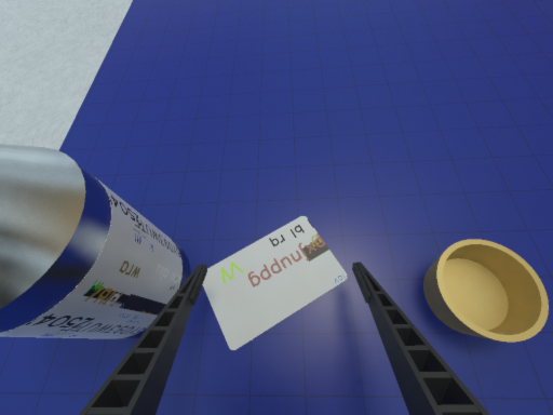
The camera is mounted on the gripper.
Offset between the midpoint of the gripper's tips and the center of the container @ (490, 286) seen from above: 11.1 centimeters
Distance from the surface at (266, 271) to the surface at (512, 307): 14.4 centimeters
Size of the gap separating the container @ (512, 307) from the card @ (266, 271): 4.6 centimeters
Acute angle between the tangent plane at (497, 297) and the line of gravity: 90 deg
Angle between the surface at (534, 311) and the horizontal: 83 deg
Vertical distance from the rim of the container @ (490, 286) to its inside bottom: 2.0 centimeters
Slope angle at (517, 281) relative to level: 82 deg
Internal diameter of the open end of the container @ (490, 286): 4.6 centimeters
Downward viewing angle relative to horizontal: 62 deg
